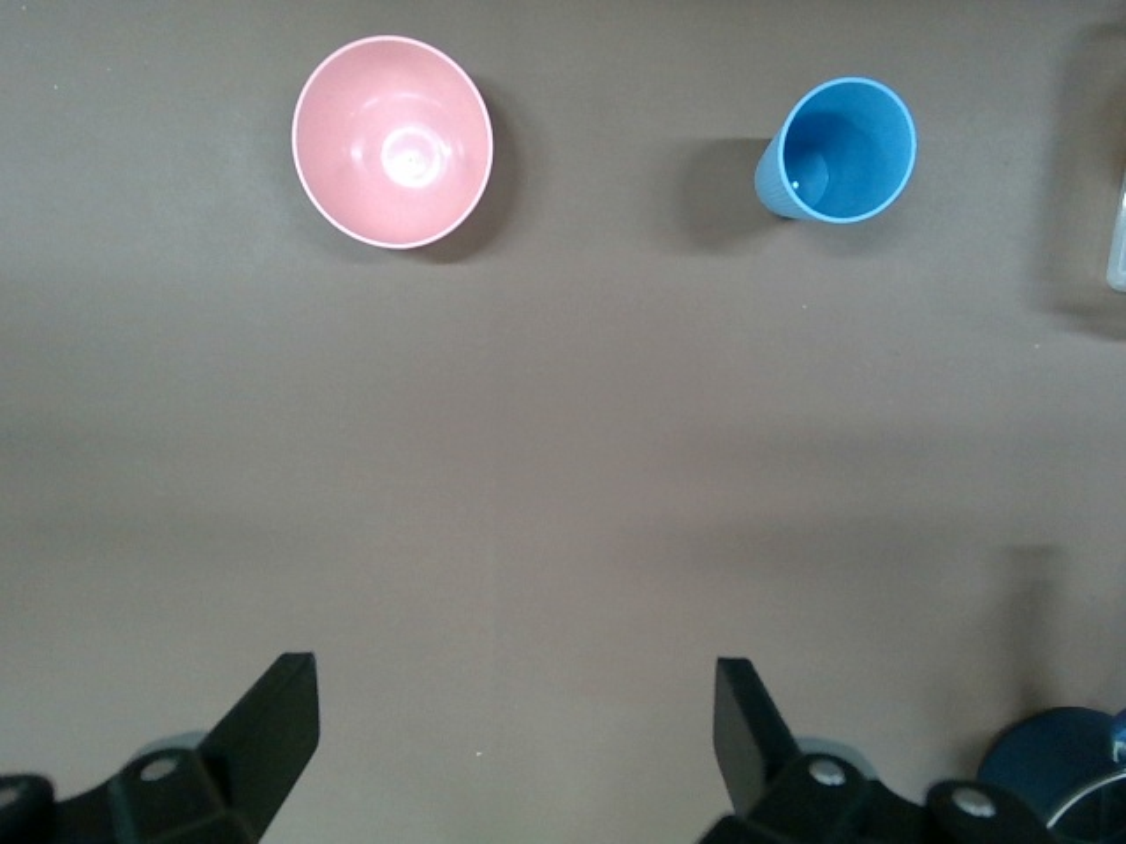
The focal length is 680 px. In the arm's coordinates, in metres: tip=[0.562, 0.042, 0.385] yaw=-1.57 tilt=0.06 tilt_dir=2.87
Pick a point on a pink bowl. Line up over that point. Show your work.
Pink bowl: pixel (393, 130)
Going straight down, the gripper lands at: (556, 417)
Error right in the picture ≈ -0.116 m
Error up in the picture ≈ 0.214 m
Picture right, in the arm's axes = (cos(yaw), sin(yaw)) = (cos(-1.57), sin(-1.57)) = (0.001, -1.000)
Picture up, in the arm's axes = (-sin(yaw), cos(yaw)) = (1.000, 0.001)
Move = error right · picture right + error up · picture up = -0.116 · (0.001, -1.000) + 0.214 · (1.000, 0.001) = (0.214, 0.116) m
Target = tip + move = (0.562, 0.042) + (0.214, 0.116) = (0.776, 0.158) m
Length of the move = √(0.214² + 0.116²) = 0.243 m
Lined up before the move (within 0.02 m)? 0.243 ≥ 0.02, so no
